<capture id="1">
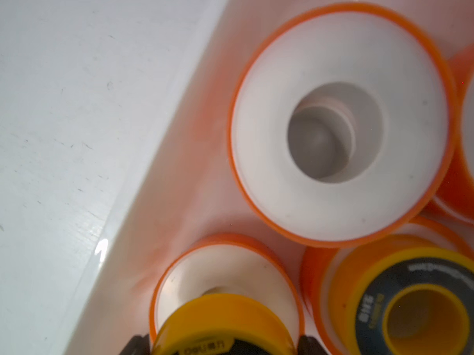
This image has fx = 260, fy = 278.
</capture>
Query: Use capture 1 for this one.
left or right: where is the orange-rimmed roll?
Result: Right
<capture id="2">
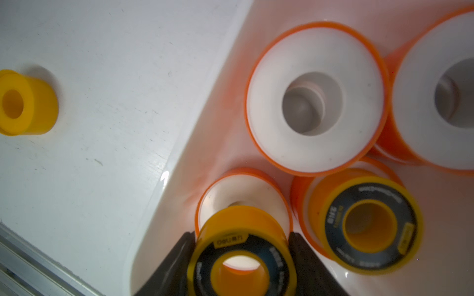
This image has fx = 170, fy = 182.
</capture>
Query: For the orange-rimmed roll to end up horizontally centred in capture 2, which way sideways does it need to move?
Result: Left
